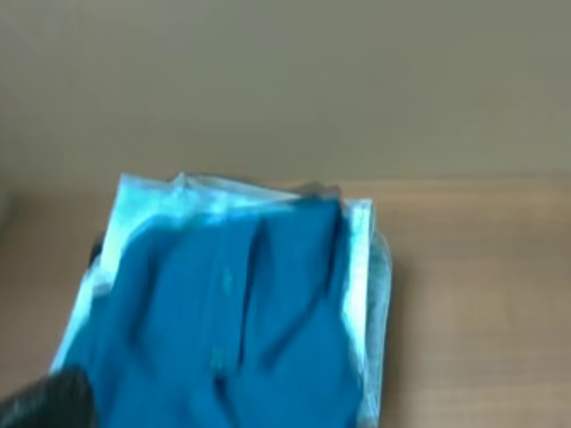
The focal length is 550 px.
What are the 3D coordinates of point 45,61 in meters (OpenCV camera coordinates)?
(-0.240, -0.155, 0.593)

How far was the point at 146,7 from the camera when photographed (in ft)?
1.70

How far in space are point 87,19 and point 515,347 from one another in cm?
50.1

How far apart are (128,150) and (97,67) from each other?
4.80 inches

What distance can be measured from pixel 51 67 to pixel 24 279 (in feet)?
0.80

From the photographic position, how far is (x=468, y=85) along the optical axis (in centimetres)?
51.8

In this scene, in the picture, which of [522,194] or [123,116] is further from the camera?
[123,116]

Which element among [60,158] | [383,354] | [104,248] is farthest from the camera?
[60,158]

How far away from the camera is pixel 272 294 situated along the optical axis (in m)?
0.46

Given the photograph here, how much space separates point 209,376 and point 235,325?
0.04m

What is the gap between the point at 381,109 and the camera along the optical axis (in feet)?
1.84

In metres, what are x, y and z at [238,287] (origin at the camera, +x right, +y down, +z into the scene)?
(-0.035, 0.059, 0.456)

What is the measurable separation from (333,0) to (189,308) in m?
0.29

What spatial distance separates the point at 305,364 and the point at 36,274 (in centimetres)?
39.5

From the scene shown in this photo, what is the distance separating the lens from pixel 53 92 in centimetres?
62.5

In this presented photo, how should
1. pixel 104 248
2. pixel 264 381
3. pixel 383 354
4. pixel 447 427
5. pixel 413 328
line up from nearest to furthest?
1. pixel 264 381
2. pixel 447 427
3. pixel 383 354
4. pixel 413 328
5. pixel 104 248

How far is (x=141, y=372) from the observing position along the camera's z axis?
43.5 centimetres

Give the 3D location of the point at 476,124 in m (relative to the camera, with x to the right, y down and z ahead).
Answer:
(0.201, -0.094, 0.556)

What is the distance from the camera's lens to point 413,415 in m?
0.47

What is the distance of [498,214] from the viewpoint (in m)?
0.58

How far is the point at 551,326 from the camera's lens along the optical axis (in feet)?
1.60

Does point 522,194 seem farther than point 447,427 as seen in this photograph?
Yes

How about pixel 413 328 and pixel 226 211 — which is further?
pixel 226 211
